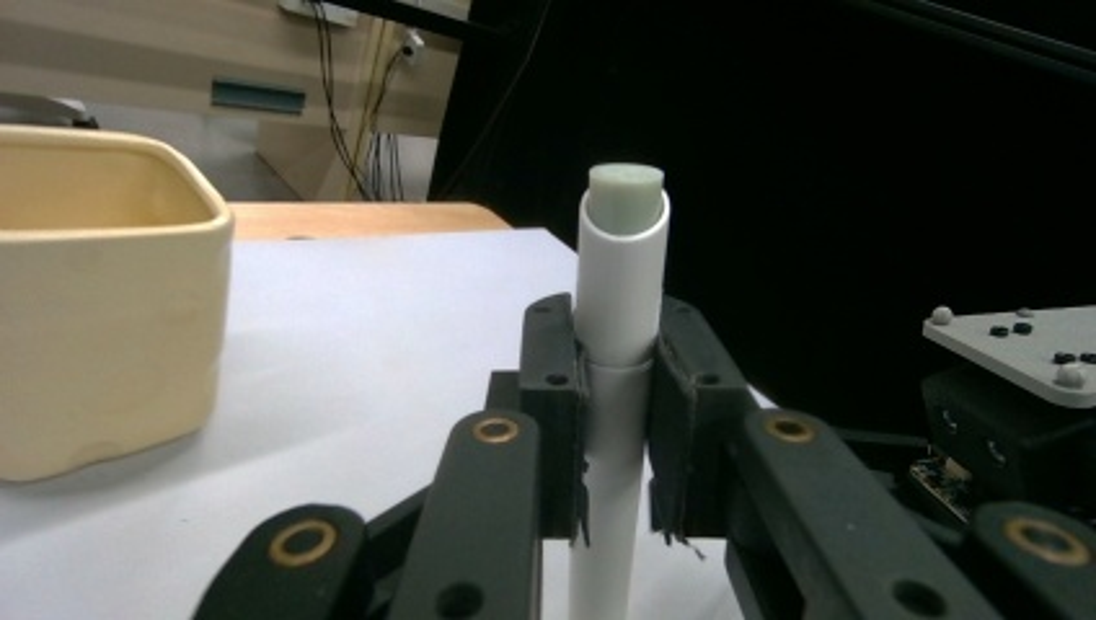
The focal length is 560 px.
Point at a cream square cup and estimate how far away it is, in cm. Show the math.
Pixel: (115, 215)
Opposite edges: (116, 133), (116, 455)
Span in pixels = 455 - 133 = 322 px
Real span ≈ 13.0 cm
Depth = focal length · real span / span in pixels = 560 · 13.0 / 322 = 22.6 cm
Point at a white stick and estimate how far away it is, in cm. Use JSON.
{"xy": [626, 202], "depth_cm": 8.3}
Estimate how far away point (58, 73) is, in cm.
109.0
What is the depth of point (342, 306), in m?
0.374
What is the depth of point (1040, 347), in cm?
16.9
